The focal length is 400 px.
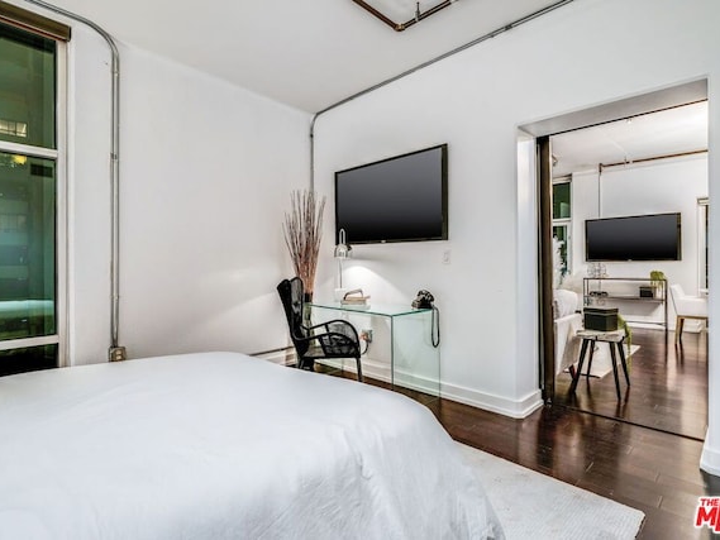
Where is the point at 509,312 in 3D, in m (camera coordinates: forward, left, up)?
(2.89, -1.06, -0.31)

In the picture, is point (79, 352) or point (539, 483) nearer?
point (539, 483)

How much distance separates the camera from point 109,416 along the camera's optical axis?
1259 millimetres

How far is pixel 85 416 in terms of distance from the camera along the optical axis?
126 cm

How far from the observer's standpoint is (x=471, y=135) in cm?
307

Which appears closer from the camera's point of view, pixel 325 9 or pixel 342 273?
pixel 325 9

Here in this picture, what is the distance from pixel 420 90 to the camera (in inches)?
133

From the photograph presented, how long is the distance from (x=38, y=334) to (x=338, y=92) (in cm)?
315

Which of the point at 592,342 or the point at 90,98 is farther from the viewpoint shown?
the point at 592,342

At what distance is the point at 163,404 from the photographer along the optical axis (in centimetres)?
137

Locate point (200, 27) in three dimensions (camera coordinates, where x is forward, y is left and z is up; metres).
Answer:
(2.76, 1.11, 1.69)

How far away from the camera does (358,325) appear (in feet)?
12.0

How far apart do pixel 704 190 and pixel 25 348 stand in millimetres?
8179

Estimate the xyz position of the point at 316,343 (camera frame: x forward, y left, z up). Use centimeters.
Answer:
(344, 37, -63)

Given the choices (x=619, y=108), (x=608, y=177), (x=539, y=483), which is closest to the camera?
(x=539, y=483)

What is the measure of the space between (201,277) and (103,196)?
96cm

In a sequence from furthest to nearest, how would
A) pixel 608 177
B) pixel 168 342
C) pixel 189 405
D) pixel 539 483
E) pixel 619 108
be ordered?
pixel 608 177
pixel 168 342
pixel 619 108
pixel 539 483
pixel 189 405

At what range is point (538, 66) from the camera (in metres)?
2.71

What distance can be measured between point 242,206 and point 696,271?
670 centimetres

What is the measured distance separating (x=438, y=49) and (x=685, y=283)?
5.78 metres

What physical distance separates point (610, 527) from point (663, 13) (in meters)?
2.62

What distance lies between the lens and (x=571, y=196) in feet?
23.9

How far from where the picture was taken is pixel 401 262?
11.8ft
